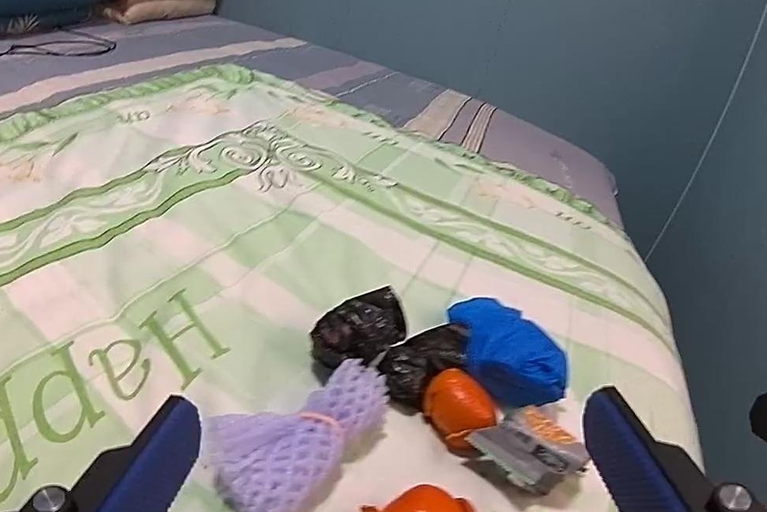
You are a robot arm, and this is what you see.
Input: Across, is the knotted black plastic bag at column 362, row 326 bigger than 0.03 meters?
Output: Yes
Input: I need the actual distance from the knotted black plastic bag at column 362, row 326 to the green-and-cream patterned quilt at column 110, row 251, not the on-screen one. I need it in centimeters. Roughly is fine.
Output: 24 centimeters
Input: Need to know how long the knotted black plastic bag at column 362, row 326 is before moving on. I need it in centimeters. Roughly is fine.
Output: 8 centimeters
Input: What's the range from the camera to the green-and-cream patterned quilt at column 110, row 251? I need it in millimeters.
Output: 382 millimeters
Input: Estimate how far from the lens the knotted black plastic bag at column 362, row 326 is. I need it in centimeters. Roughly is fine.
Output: 34 centimeters
